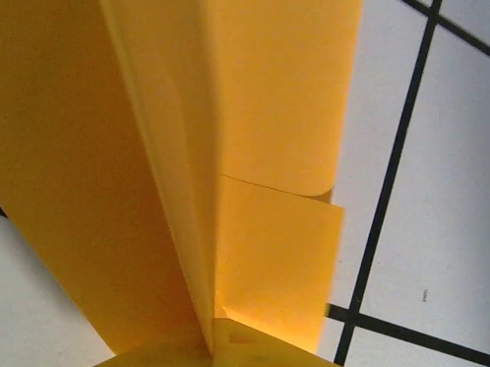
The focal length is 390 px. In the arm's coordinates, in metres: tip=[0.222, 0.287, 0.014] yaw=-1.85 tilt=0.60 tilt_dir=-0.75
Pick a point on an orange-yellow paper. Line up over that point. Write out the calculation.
Orange-yellow paper: pixel (195, 112)
Going straight down, the gripper lands at: (205, 338)
Offset right in the picture ≈ -0.003 m
Offset up in the picture ≈ 0.056 m
Picture right, in the arm's axes = (cos(yaw), sin(yaw)) = (cos(-1.85), sin(-1.85)) = (-0.276, -0.961)
Picture up, in the arm's axes = (-sin(yaw), cos(yaw)) = (0.961, -0.276)
Move = offset right · picture right + offset up · picture up = -0.003 · (-0.276, -0.961) + 0.056 · (0.961, -0.276) = (0.055, -0.013) m
Target = tip + move = (0.222, 0.287) + (0.055, -0.013) = (0.277, 0.274) m
Distance to move = √(0.055² + (-0.013)²) = 0.057 m
Lined up before the move (within 0.02 m)? 0.057 ≥ 0.02, so no
